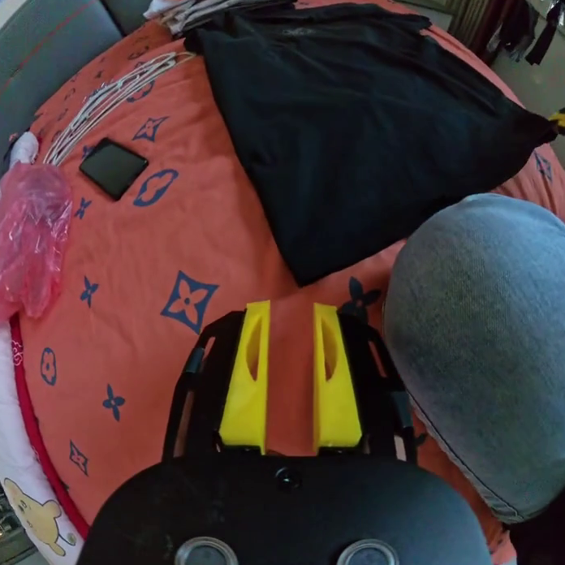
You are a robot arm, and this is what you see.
**Judge whether the spot at pixel x=358, y=137 lies more than 10 cm away from the camera. True or false?**
true

**Is the shirt at x=350, y=118 or the spot at pixel x=365, y=470 the nearer one?**
the spot at pixel x=365, y=470

